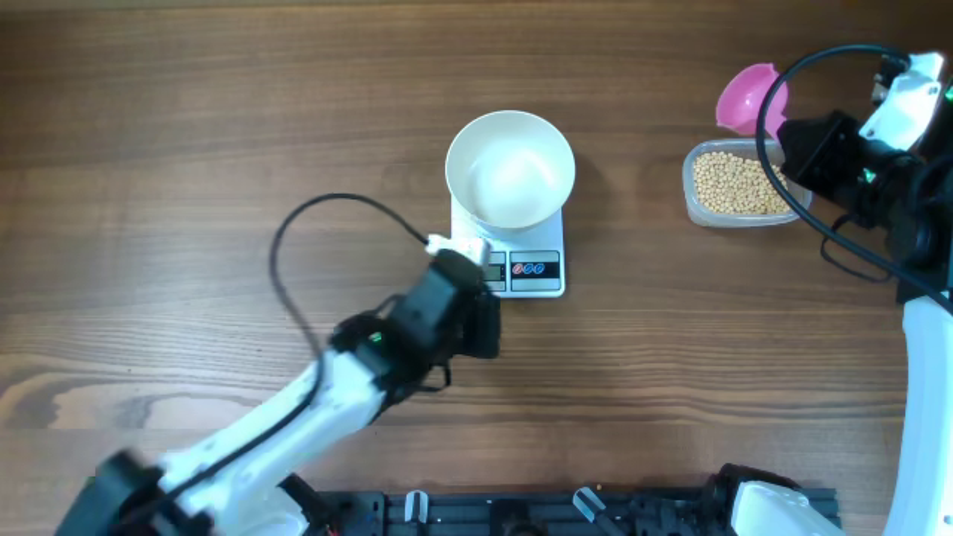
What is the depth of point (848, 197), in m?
0.552
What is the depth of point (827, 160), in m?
0.562
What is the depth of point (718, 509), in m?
0.709
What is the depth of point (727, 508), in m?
0.691
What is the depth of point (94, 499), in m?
0.416
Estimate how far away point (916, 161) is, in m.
0.521
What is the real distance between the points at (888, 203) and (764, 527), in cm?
30.3
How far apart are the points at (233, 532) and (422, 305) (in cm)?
24.6
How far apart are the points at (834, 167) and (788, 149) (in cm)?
7.7
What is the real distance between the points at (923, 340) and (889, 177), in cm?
15.4
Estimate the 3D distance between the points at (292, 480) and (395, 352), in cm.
22.4
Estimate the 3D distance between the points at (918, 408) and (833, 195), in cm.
21.0
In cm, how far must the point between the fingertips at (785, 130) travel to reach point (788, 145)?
2.8
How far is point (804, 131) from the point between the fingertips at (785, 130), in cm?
2.9
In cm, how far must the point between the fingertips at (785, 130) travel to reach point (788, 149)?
3.3
